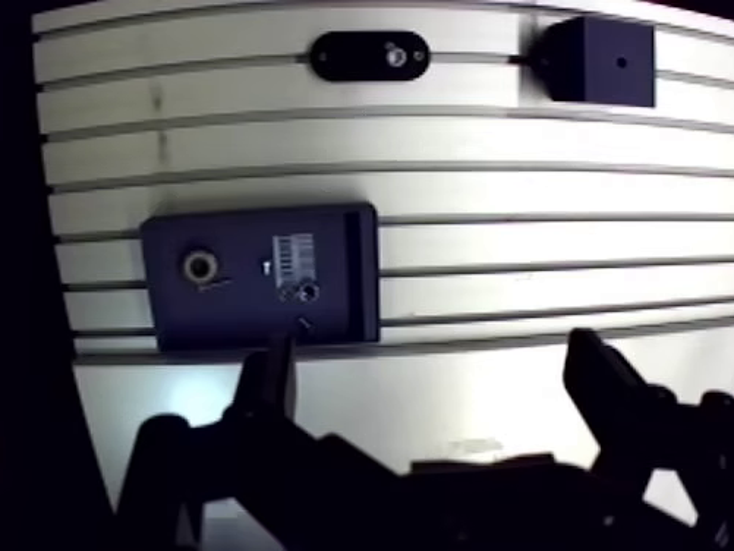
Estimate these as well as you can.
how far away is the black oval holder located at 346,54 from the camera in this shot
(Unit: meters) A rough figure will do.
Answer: 0.46 m or so.
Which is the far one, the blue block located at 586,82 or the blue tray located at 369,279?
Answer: The blue tray sits farther back.
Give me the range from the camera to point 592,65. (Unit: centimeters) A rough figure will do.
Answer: I'd say 42 cm.
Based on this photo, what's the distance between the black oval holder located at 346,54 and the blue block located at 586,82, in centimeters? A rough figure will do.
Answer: Roughly 20 cm.
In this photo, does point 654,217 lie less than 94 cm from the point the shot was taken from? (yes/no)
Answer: yes
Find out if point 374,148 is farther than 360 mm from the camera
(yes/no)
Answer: yes
